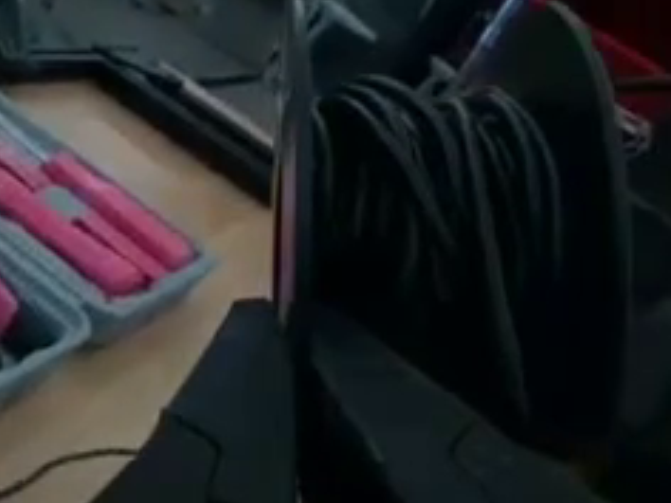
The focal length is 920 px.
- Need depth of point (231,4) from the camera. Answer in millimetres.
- 4839mm
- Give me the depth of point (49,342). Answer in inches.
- 13.3in
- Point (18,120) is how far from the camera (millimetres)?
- 479mm
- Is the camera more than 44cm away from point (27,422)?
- no
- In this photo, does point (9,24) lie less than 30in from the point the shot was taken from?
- yes
